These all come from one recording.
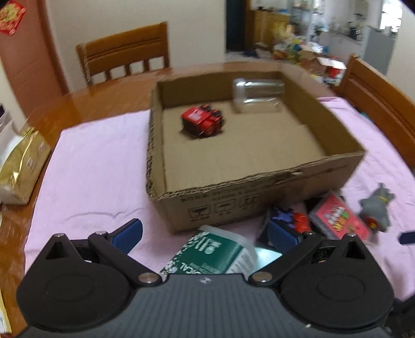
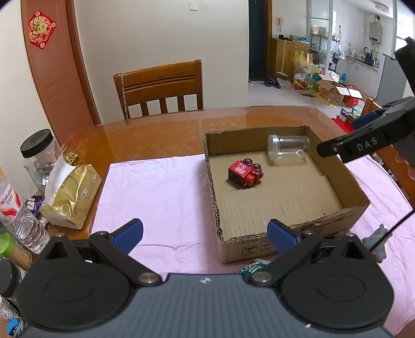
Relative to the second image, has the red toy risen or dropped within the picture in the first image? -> risen
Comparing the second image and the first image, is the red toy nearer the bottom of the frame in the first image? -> no
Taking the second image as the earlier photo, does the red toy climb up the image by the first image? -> yes
